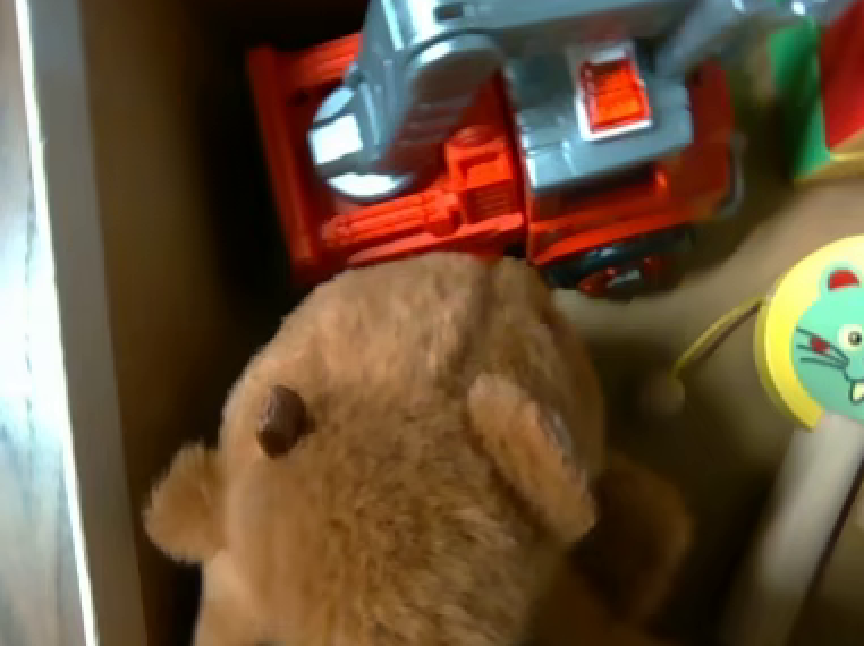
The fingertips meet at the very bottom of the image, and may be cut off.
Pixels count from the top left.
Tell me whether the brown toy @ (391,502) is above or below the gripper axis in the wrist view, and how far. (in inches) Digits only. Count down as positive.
-1.1
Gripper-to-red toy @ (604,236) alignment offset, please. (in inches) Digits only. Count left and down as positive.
-1.6, -1.4
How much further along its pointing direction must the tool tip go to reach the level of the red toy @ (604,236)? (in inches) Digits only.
2.5
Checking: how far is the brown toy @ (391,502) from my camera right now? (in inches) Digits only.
3.0
